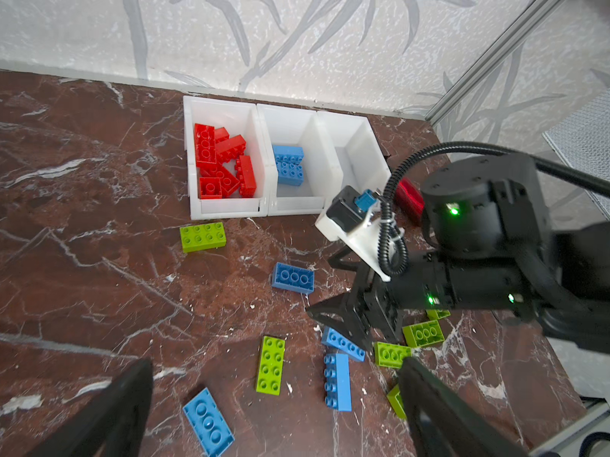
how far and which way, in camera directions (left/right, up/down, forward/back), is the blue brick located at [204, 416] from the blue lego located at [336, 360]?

0.17 m to the left; 0.03 m down; 0.06 m back.

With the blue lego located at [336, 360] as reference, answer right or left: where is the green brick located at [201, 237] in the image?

Left.

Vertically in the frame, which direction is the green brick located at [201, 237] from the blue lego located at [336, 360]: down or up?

Up.

